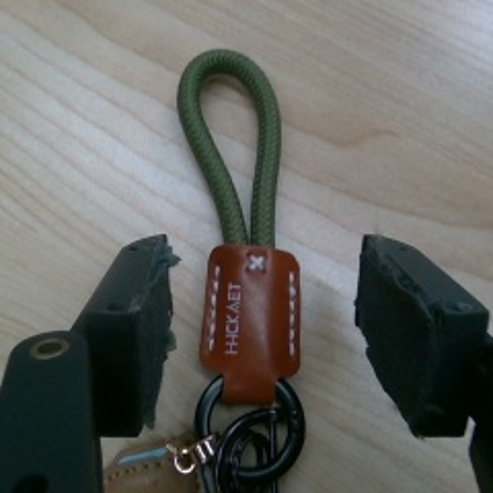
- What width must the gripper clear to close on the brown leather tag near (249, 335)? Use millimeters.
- 25 millimetres
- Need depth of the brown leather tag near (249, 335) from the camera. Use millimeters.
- 111 millimetres
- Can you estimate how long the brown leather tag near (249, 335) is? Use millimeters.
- 40 millimetres
